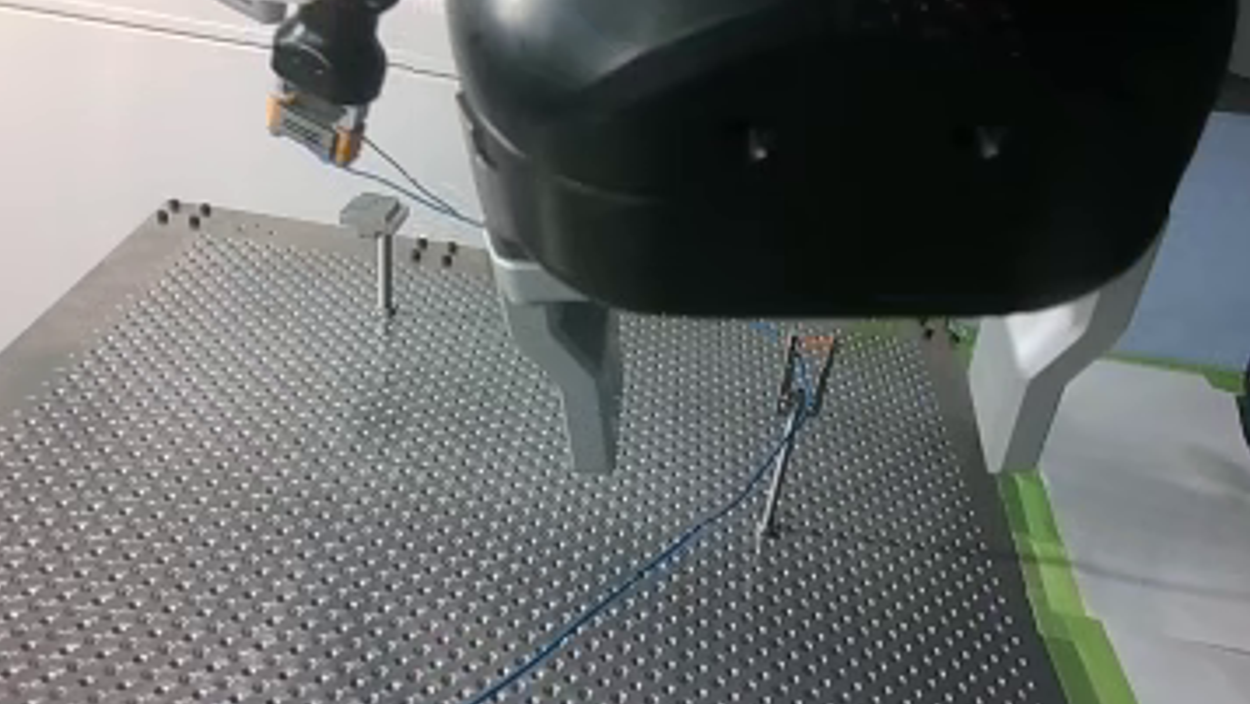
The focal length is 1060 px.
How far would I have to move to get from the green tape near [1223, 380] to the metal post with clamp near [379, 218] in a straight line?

0.884m

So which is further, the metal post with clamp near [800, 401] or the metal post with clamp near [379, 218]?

the metal post with clamp near [379, 218]

